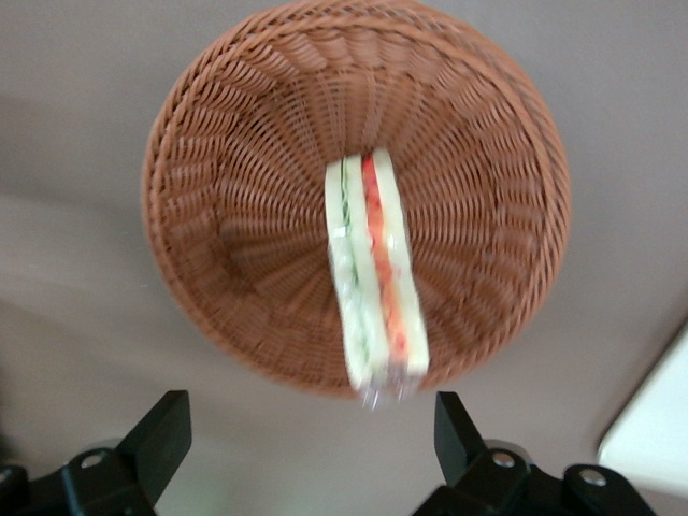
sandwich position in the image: (375, 284)
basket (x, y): (216, 141)
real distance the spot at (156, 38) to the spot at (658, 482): 625 millimetres
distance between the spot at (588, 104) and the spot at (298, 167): 209 millimetres
